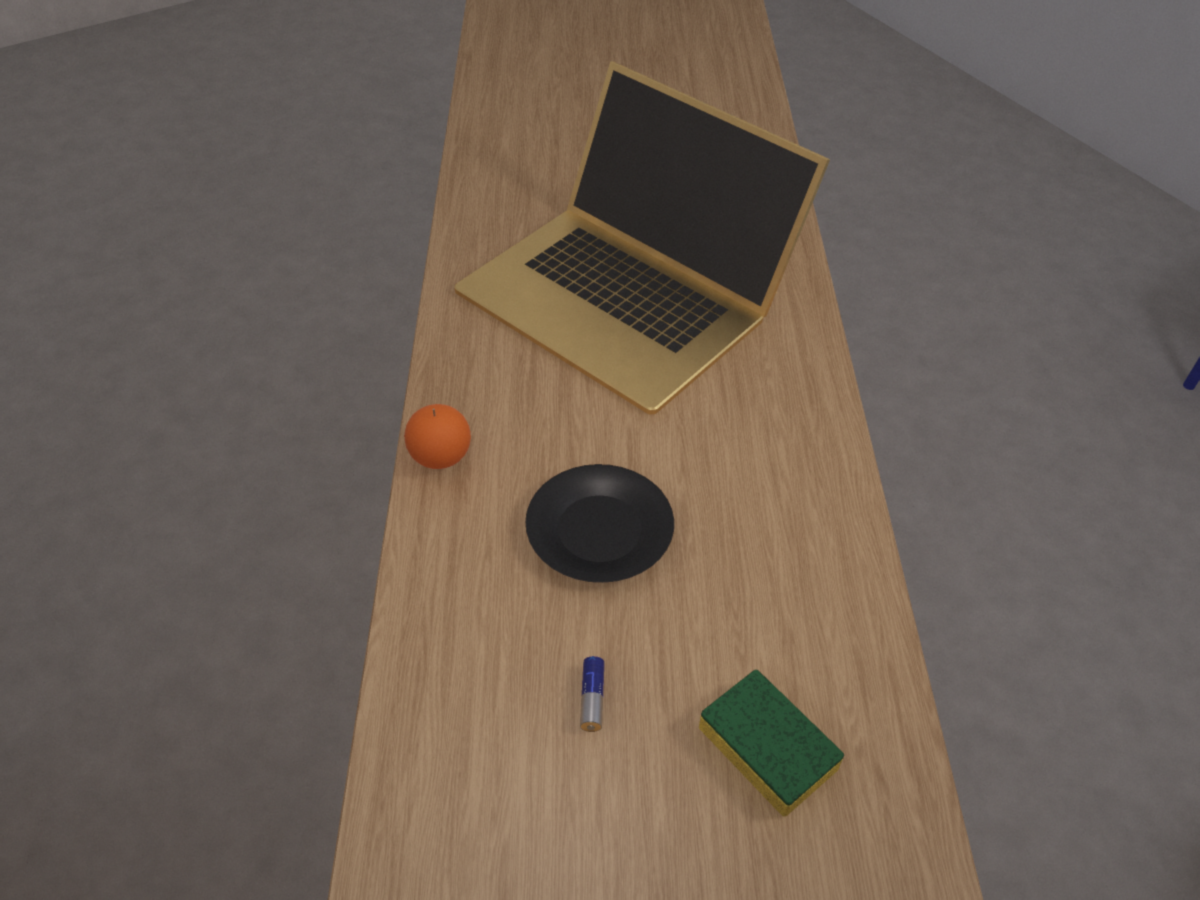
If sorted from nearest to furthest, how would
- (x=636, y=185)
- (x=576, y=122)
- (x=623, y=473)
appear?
(x=623, y=473), (x=636, y=185), (x=576, y=122)

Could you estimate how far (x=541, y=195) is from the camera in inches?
61.75

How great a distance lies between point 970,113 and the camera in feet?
11.280

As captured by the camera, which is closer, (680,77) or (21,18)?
(680,77)

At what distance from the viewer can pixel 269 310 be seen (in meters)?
2.748

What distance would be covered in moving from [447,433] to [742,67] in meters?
1.009

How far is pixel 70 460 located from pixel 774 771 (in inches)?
79.07

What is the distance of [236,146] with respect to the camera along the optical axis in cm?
324.5

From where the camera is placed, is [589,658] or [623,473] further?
[623,473]

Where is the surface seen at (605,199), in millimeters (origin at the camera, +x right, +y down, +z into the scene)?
(8, -352, 1483)

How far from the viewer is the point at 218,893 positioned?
5.822 ft

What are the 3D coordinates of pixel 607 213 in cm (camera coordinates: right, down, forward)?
(1.1, -33.3, 148.7)

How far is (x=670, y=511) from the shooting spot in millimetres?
1156

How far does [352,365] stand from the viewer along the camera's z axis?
2.618m

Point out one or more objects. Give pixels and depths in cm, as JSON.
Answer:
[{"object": "laptop", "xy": [656, 243], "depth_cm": 145.0}, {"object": "plate", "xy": [599, 523], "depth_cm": 116.0}]

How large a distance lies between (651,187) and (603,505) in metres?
0.496

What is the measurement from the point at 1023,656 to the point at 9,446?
2261 millimetres

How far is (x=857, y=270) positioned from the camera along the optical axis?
2.895 m
